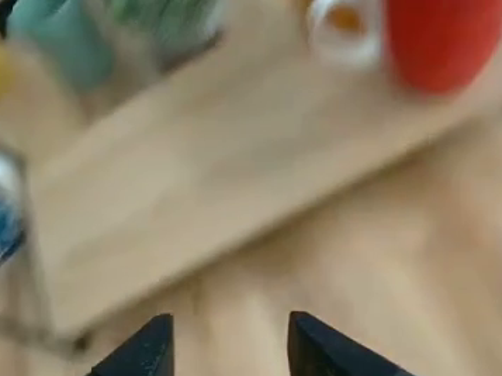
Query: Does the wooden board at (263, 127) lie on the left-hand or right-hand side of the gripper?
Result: right
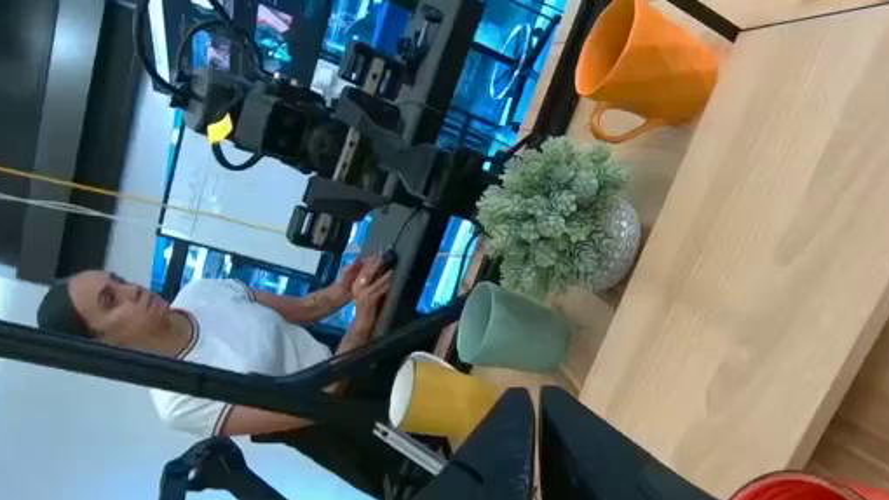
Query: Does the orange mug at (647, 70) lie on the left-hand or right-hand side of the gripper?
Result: right
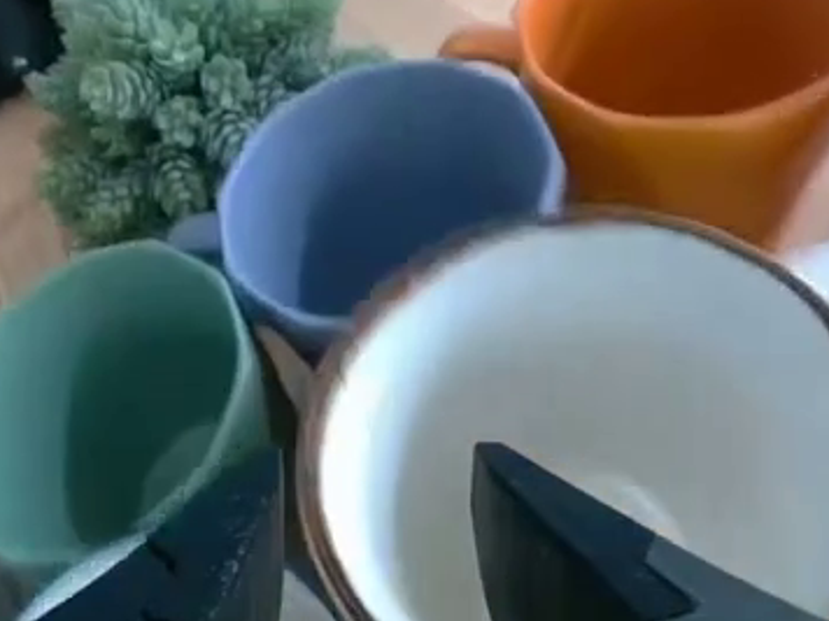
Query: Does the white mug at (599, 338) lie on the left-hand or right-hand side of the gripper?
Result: right
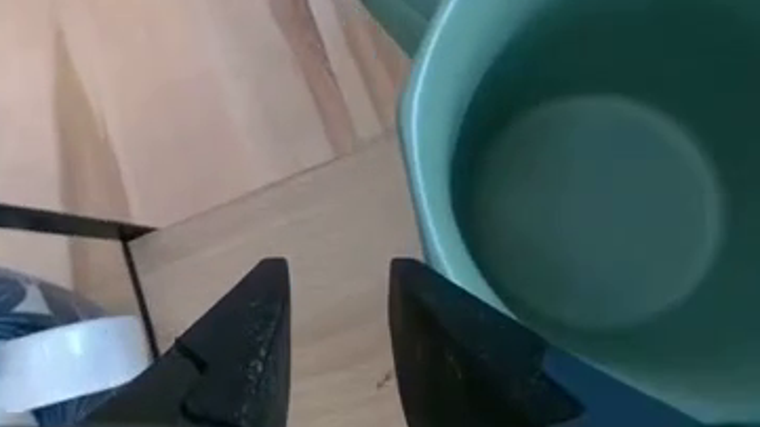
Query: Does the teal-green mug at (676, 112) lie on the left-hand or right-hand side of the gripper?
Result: right
